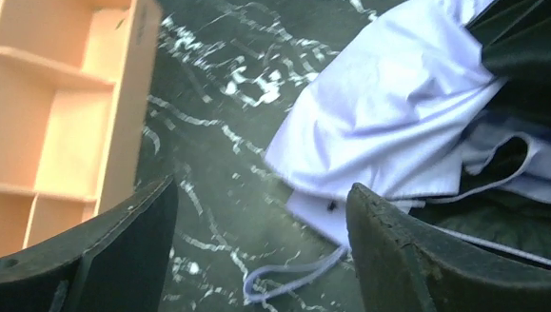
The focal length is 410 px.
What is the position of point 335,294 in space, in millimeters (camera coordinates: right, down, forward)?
(38, 88, 265)

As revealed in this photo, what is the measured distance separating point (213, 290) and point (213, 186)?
0.070 m

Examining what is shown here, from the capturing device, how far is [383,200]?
0.124m

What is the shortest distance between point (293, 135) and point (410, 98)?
63 millimetres

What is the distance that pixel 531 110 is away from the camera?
0.199 meters

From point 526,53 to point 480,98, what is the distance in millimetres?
28

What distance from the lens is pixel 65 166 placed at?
0.920 ft

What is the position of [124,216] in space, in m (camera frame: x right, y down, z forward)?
(-0.040, 0.016, 0.107)

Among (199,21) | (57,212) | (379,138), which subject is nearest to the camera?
(379,138)

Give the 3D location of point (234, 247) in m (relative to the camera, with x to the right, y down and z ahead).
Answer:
(-0.028, 0.062, 0.280)

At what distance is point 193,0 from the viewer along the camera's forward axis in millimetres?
327

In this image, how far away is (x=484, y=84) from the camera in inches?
7.85

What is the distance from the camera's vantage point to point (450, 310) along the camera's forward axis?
69 mm

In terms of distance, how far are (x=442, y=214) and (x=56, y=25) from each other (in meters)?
0.298

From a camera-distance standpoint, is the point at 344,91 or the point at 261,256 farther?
the point at 261,256

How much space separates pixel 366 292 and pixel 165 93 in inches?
9.28

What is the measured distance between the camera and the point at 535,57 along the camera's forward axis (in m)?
0.168

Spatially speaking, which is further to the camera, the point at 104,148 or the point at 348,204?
the point at 104,148

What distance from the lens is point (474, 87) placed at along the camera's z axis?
0.200m

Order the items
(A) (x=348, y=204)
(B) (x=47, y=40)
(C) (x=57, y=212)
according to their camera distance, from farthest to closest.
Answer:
(B) (x=47, y=40)
(C) (x=57, y=212)
(A) (x=348, y=204)

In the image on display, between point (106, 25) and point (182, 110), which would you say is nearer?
point (182, 110)

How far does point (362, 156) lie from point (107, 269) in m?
0.144

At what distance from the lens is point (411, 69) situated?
0.203m
